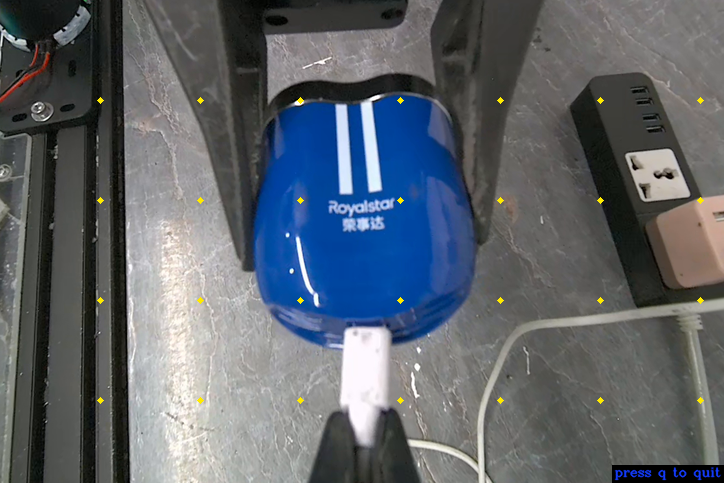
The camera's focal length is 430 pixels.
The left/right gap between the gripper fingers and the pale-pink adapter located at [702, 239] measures 7.2 in right.
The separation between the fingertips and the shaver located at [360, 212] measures 1.8 in.
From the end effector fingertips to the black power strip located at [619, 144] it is 11.1 in.
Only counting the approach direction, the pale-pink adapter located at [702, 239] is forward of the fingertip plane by 5.3 in.
